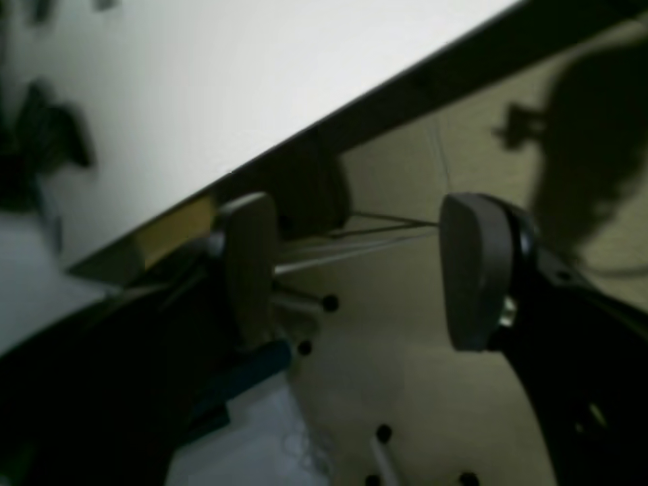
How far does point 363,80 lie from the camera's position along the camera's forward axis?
0.22 metres

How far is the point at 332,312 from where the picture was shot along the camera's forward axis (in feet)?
4.87

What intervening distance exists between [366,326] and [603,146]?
93.2 centimetres

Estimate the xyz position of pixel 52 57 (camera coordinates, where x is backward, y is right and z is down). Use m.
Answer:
(-0.668, -0.451, -0.310)

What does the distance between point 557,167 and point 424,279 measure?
47.8 cm

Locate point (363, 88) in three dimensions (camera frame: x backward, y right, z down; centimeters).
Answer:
(-22.4, 2.5, -9.5)

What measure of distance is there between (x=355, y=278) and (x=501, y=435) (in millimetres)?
674

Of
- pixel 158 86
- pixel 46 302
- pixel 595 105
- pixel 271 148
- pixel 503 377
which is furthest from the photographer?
pixel 46 302

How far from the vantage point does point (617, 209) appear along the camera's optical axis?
68.2cm

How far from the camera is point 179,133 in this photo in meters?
0.44

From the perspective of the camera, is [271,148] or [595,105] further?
[595,105]

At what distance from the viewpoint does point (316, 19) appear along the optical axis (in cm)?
23.7

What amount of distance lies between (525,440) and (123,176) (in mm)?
1163

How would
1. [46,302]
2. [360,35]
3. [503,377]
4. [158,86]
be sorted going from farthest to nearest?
[46,302]
[503,377]
[158,86]
[360,35]

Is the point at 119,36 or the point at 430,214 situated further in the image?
the point at 430,214

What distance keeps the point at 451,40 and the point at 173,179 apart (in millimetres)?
399

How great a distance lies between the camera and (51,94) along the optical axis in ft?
2.38

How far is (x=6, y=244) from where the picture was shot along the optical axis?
1479 mm

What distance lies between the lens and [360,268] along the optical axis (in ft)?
4.18

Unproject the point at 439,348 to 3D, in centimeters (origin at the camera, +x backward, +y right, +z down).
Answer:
(-111.9, 36.6, 33.4)

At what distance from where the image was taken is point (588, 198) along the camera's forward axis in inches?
28.18

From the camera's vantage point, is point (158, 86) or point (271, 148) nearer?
point (271, 148)

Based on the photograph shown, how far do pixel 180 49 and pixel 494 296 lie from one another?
0.41 metres
